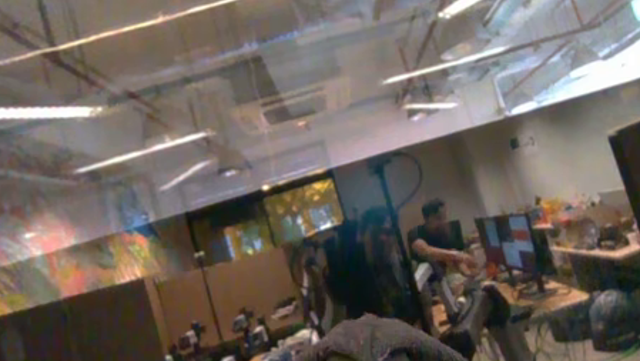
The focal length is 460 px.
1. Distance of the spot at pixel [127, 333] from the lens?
1.36 metres
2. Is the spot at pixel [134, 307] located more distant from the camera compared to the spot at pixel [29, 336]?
yep
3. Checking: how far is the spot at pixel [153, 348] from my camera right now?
1.47 metres
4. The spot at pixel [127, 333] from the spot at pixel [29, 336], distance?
0.38 metres
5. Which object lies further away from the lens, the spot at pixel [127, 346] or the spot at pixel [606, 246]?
the spot at pixel [606, 246]
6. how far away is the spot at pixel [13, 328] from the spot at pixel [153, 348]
0.56 metres
